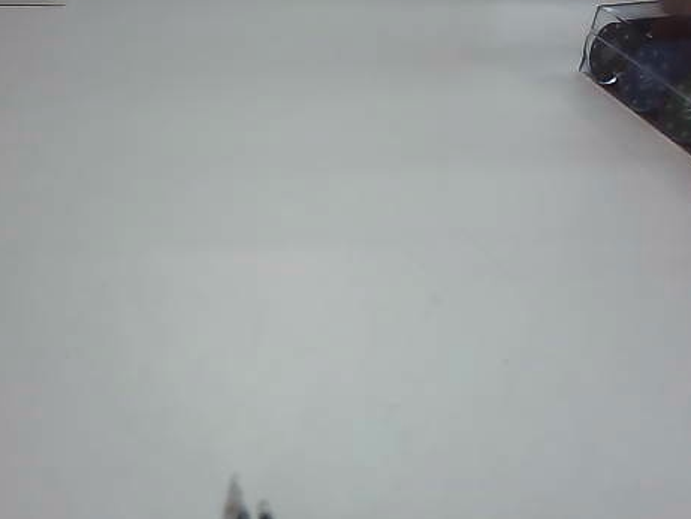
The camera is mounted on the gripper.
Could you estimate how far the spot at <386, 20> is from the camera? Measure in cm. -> about 56.2 centimeters
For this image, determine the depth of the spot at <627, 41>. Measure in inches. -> about 18.0 inches
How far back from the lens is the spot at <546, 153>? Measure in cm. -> about 40.7 centimeters
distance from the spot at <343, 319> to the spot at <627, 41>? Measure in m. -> about 0.301 meters
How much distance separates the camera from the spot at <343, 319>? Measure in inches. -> about 11.4 inches
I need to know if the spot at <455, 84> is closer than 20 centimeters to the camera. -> no
